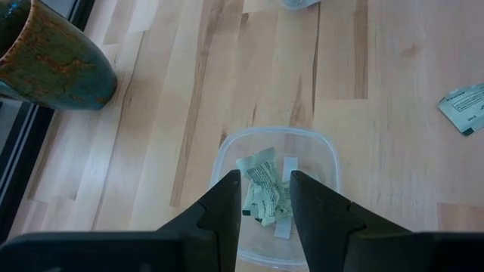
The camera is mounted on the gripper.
### Sideways distance, fingertips to the cup at 57,75?
From here, 193 millimetres left.

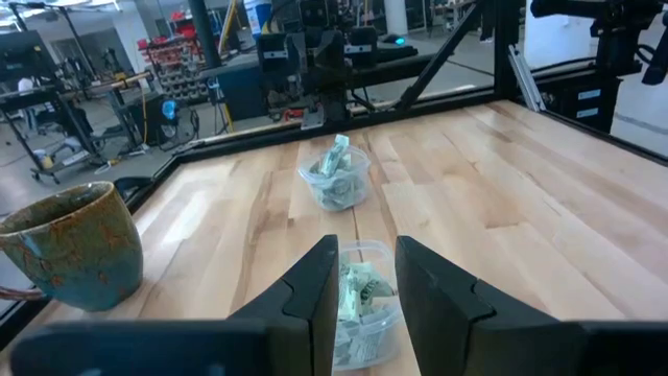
### Sideways distance, fingertips to the brown mug?
From here, 247 millimetres left.

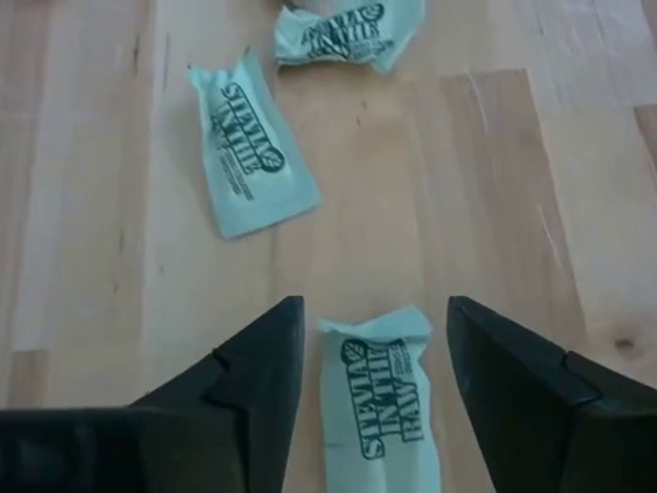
### Sideways distance, fingertips to the green-and-white sweetener packet at 360,36?
From here, 5 millimetres left.

